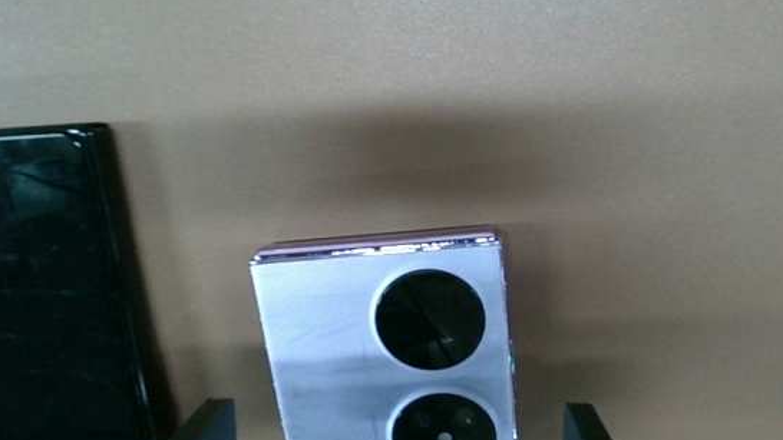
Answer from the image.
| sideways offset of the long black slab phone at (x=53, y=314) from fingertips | left 4.3 inches |
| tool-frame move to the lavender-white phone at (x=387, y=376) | left 0.2 inches, then up 0.4 inches, then forward 0.1 inches |
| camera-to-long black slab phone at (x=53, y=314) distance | 6.8 inches |
